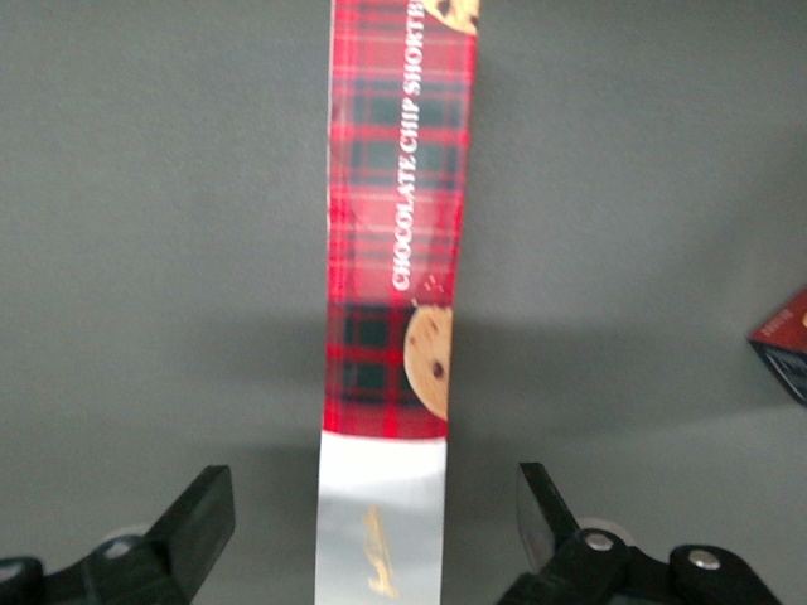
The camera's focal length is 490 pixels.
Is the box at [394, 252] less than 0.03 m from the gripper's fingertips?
no
